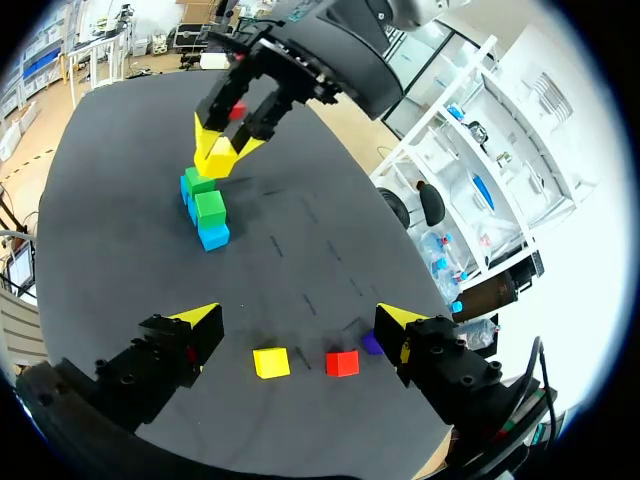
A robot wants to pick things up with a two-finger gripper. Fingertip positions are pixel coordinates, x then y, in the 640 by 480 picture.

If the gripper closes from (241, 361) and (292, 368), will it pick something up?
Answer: Yes

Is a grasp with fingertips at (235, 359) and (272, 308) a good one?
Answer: No

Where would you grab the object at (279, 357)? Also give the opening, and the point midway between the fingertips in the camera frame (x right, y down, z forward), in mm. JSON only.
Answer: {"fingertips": [[245, 364], [289, 357]], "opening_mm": 52, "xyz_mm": [-43, 142, 201]}

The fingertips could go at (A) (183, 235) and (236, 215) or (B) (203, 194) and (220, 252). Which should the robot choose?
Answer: A

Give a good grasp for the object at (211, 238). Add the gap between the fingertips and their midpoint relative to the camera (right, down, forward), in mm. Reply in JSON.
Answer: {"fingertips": [[189, 229], [230, 216]], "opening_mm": 54, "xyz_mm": [-113, -12, 230]}

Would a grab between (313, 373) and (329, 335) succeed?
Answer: No

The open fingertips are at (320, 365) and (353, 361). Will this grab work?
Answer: Yes

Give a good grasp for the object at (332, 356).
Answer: [[325, 343], [347, 381]]

